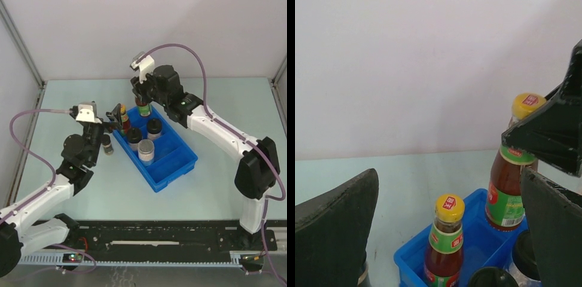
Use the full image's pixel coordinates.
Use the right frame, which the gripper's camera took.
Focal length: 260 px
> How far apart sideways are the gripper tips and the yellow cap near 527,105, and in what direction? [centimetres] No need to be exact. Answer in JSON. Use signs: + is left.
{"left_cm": -7}
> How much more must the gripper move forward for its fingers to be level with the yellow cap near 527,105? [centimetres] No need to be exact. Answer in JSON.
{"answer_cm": 9}
